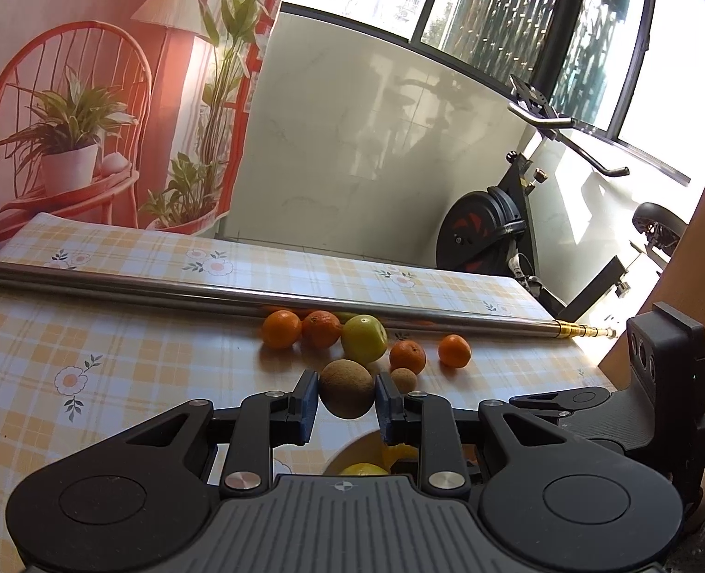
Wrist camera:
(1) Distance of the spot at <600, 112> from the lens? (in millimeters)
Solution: approx. 1130 mm
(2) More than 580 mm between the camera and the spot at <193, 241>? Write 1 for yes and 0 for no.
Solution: 0
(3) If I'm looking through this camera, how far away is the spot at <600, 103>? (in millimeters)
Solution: approx. 1124 mm
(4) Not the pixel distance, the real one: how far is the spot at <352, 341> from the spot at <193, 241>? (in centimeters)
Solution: approx. 27.2 cm
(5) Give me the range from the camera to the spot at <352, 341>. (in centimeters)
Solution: approx. 32.1 cm
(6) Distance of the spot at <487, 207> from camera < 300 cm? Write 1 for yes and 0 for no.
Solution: 1
